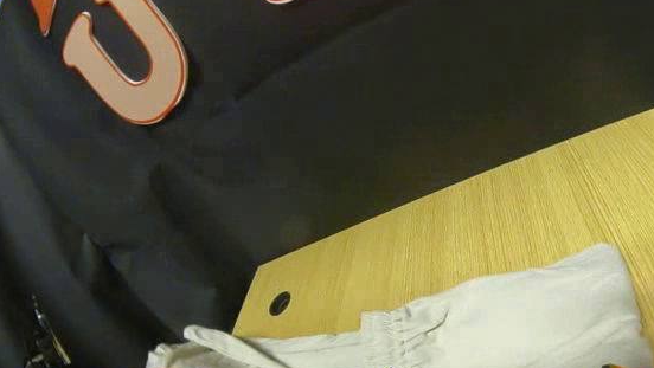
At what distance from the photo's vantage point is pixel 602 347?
196 millimetres

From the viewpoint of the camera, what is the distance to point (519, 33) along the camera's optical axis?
0.347 meters

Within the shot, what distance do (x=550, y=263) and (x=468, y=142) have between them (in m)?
0.220

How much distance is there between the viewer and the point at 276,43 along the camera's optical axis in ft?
1.417

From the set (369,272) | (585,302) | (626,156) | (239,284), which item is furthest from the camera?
(239,284)

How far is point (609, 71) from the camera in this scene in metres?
0.342

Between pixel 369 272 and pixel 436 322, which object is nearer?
pixel 436 322

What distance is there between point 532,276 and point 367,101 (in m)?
0.304

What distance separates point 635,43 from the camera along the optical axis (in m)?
0.302

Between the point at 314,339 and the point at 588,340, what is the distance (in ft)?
1.204

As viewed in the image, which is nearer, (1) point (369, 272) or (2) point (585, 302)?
(2) point (585, 302)

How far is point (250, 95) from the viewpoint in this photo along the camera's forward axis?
499 mm

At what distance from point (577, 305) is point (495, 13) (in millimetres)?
342

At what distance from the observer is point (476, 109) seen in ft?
1.431

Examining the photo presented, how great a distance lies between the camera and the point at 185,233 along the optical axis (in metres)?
0.758

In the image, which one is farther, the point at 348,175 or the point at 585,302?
the point at 348,175

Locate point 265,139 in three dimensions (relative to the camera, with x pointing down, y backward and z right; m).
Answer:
(-0.073, -0.551, -0.093)

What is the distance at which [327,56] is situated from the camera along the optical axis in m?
0.431

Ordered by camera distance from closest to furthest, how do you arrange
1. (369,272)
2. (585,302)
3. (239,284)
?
(585,302)
(369,272)
(239,284)

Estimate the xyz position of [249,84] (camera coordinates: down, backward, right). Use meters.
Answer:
(-0.145, -0.488, -0.113)

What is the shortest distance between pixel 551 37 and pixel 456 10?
0.367 feet

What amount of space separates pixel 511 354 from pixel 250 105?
0.458 metres

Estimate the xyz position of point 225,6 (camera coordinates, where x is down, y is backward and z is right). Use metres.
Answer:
(-0.236, -0.408, -0.148)
